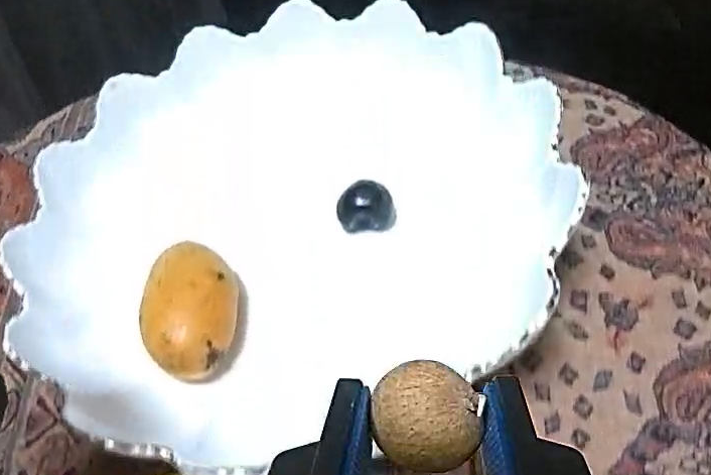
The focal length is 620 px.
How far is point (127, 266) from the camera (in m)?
0.316
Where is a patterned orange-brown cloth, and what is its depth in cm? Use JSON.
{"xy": [699, 306], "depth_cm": 28.8}
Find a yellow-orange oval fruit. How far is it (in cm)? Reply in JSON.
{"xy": [190, 311], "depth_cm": 26.5}
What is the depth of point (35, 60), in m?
0.499
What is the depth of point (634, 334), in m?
0.282
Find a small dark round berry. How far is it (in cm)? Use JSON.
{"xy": [367, 207], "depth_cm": 31.5}
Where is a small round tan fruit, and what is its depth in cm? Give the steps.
Location: (424, 413)
Opposite edges: (425, 360), (425, 473)
Size in the image = 473 - 360 = 113 px
True size ≈ 2.2 cm
Depth = focal length × true size / size in the image = 620 × 2.2 / 113 = 12.1 cm
